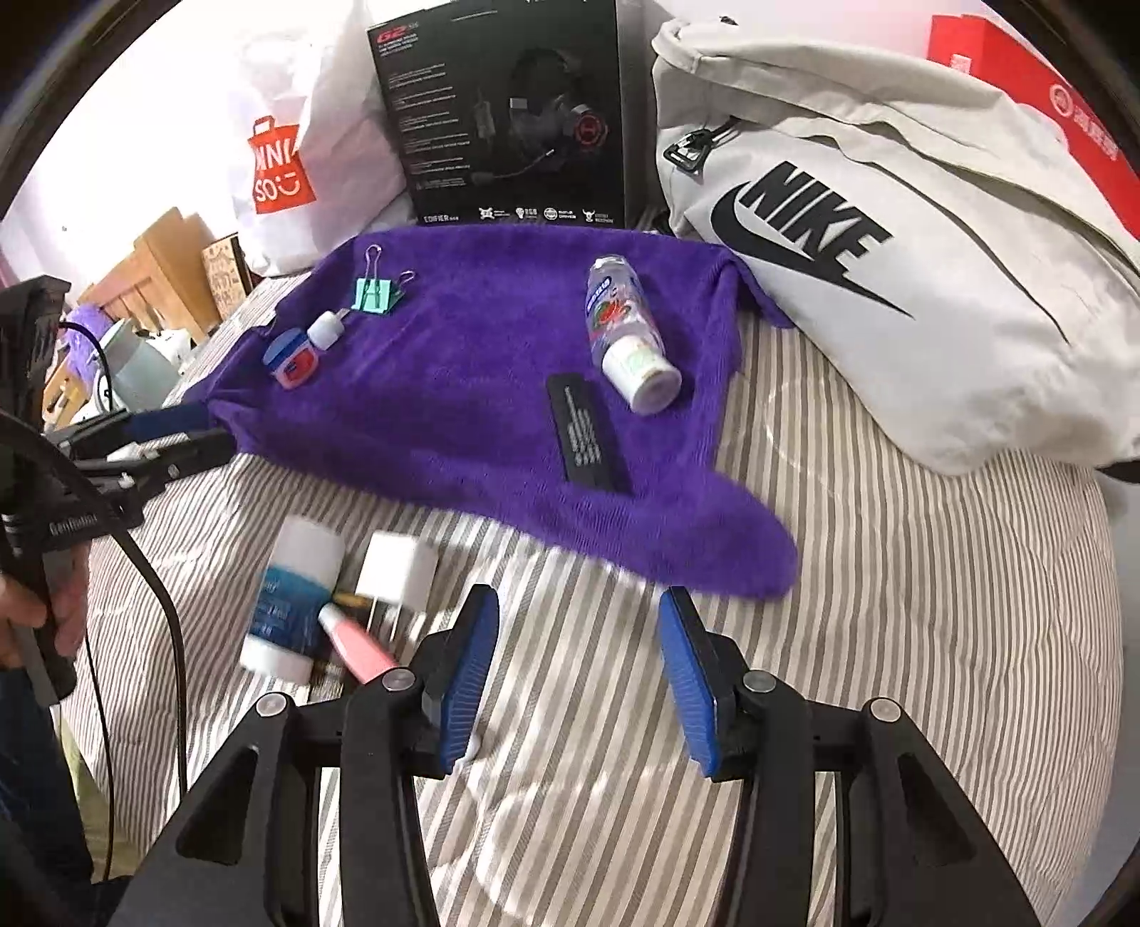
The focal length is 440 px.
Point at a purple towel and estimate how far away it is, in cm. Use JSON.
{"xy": [457, 399], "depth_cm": 23.7}
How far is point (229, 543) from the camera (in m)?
0.208
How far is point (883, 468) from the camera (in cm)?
19.8
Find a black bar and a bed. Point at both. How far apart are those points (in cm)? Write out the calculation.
Black bar: at (586, 441), depth ≈ 20.0 cm
Bed: at (891, 607), depth ≈ 16.0 cm
Offset in the image plane ≈ 16.0 cm
Depth offset = 20.0 - 16.0 = 4.0 cm
Total distance = sqrt(offset in the image plane^2 + depth offset^2) = sqrt(16.0^2 + 4.0^2) = 16.5 cm
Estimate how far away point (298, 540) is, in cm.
17.0
